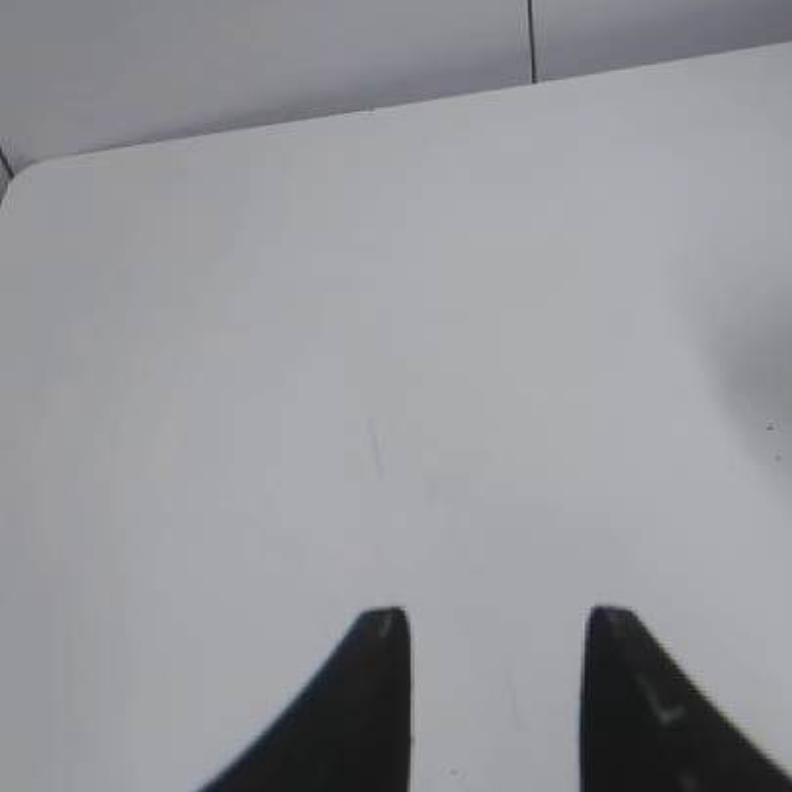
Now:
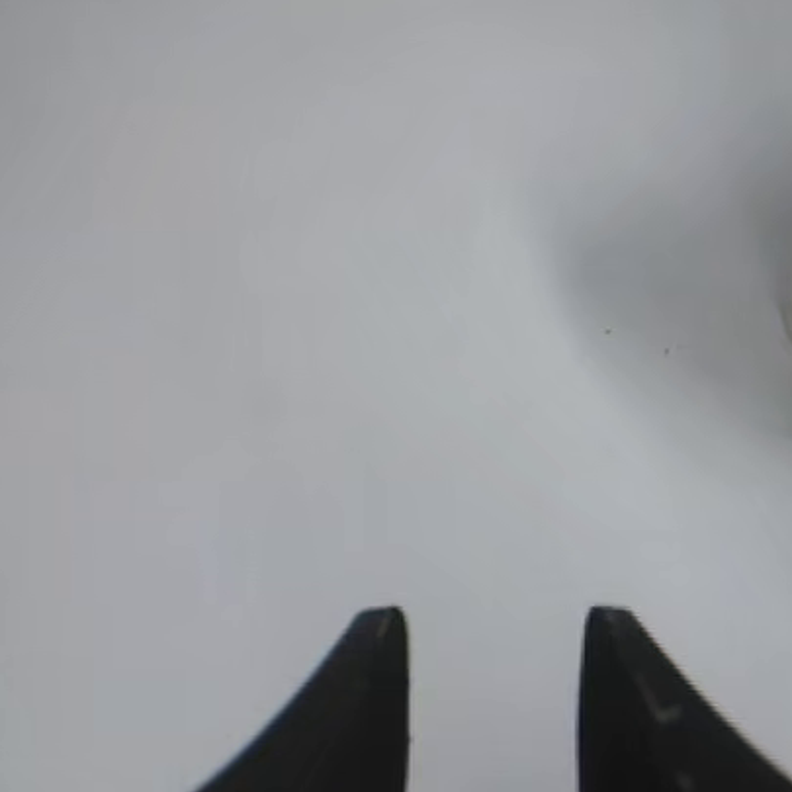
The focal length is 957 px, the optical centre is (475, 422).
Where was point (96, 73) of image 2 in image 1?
[314, 209]
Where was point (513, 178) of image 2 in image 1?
[679, 294]
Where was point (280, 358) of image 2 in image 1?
[461, 444]
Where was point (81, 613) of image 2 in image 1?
[277, 656]
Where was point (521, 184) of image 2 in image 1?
[686, 299]
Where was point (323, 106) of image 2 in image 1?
[506, 234]
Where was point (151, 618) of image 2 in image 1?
hidden
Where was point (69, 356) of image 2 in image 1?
[279, 437]
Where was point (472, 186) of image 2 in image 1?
[640, 300]
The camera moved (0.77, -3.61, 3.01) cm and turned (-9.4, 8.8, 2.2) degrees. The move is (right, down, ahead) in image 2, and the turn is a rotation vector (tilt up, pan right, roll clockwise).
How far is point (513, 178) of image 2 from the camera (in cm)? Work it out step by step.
Same point in image 1: (679, 294)
Lens distortion: small
Without the rotation = (679, 294) rotated by (9.4, -8.8, -2.2) degrees = (525, 128)
Parallax in y = 128 − 178 = -50 px
Pixels from centre = 128 − 422 = -294 px
Depth = (focal length × move down − pixels from centre × move ahead) ÷ parallax = (957 × (-3.61) − (-294) × 3.01) ÷ (-50) = (-3454.77 − (-884.94)) ÷ (-50) = -2569.83 ÷ (-50) = 51.4 cm
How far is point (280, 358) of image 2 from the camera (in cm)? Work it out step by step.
Same point in image 1: (461, 444)
Lens distortion: small
Without the rotation = (461, 444) rotated by (9.4, -8.8, -2.2) degrees = (309, 288)
Parallax in y = 288 − 358 = -70 px
Pixels from centre = 288 − 422 = -134 px
Depth = (focal length × move down − pixels from centre × move ahead) ÷ parallax = (957 × (-3.61) − (-134) × 3.01) ÷ (-70) = (-3454.77 − (-403.34)) ÷ (-70) = -3051.43 ÷ (-70) = 43.6 cm
